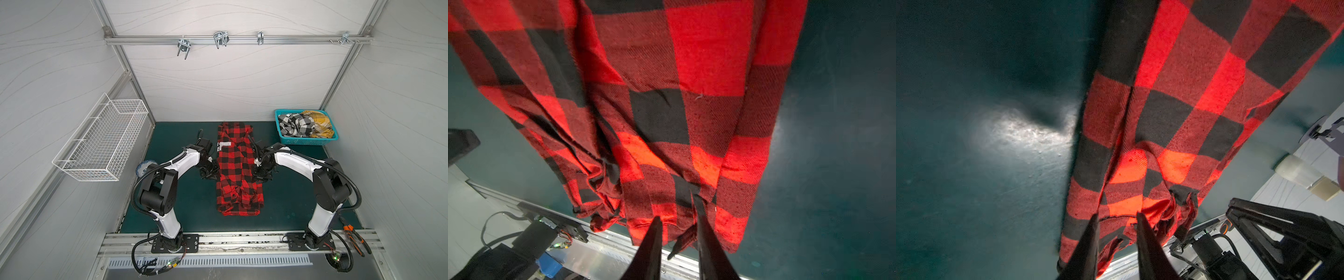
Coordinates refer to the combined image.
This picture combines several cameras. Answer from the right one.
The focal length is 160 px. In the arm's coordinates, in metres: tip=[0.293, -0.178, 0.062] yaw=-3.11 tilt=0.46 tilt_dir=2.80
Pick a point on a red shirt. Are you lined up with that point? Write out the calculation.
Red shirt: at (1175, 109)
Where the gripper would land: (1098, 182)
Gap right in the image: about 0.058 m
Gap up in the image: about 0.047 m
Image right, in the arm's axes = (cos(yaw), sin(yaw)) = (cos(-3.11), sin(-3.11)) = (-1.000, -0.032)
Image up, in the arm's axes = (-sin(yaw), cos(yaw)) = (0.032, -1.000)
Move = gap right * image right + gap up * image up = 0.058 * (-1.000, -0.032) + 0.047 * (0.032, -1.000) = (-0.056, -0.049) m
Goal = tip + move = (0.293, -0.178) + (-0.056, -0.049) = (0.237, -0.227) m
Distance to move = sqrt((-0.056)^2 + (-0.049)^2) = 0.074 m
Lined up (within 0.02 m)? 0.074 >= 0.02, so no
